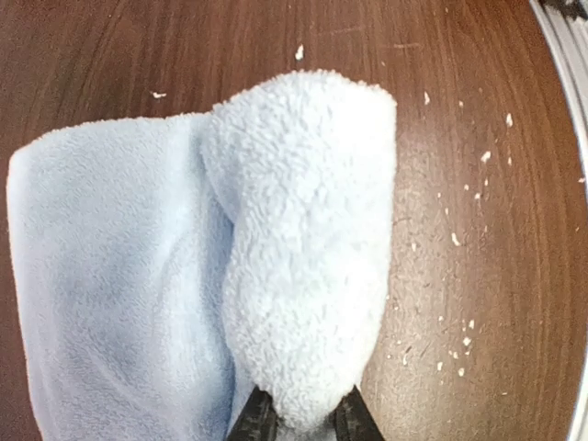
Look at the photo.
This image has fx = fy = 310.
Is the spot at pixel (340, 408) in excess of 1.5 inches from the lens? Yep
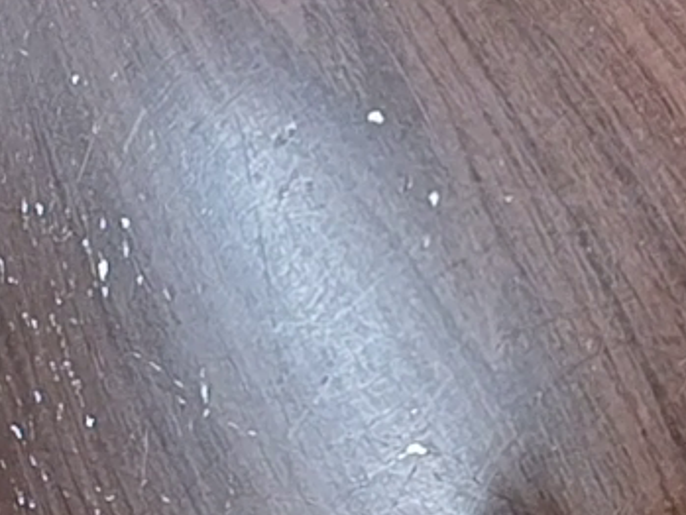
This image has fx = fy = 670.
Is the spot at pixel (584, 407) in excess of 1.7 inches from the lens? Yep
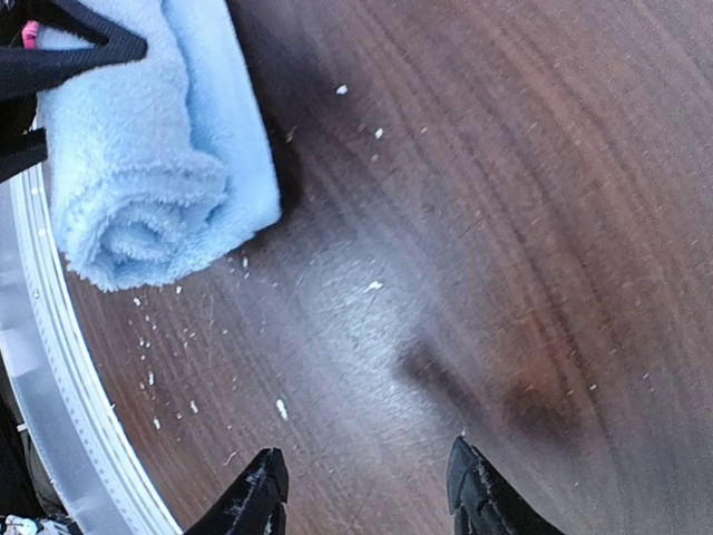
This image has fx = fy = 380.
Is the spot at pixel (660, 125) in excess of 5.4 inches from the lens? Nope
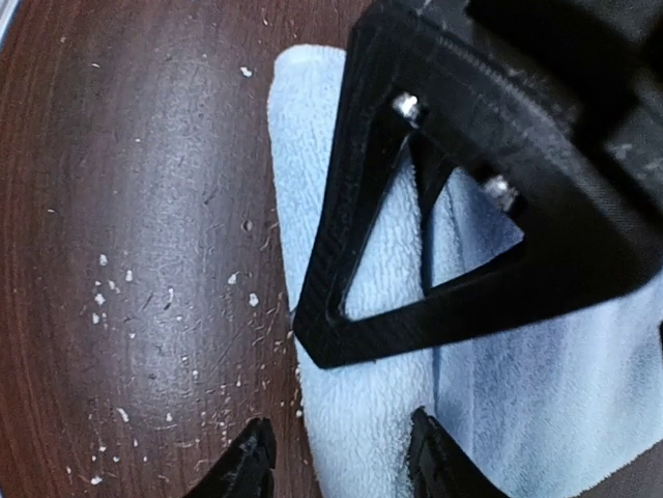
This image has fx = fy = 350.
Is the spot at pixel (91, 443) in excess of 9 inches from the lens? Nope
